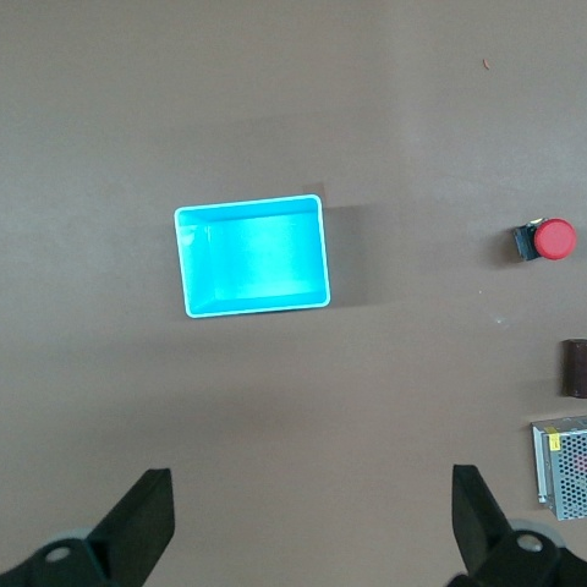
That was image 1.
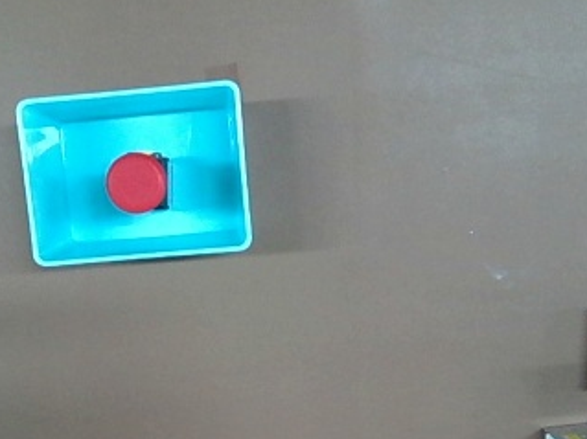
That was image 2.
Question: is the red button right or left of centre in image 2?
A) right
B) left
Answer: B)

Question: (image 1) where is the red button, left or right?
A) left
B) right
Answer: B)

